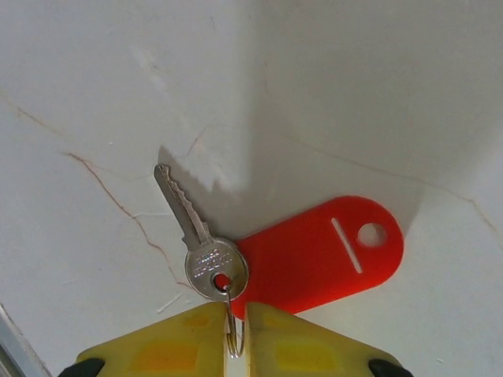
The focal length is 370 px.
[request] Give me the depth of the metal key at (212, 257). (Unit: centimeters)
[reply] 9.6 cm.
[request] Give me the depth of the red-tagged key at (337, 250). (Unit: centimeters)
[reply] 8.8 cm.
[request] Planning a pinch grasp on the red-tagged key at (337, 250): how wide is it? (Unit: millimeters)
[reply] 23 mm.
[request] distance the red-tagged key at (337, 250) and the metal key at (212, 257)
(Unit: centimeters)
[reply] 3.1 cm.
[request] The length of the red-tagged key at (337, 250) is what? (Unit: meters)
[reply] 0.038 m.
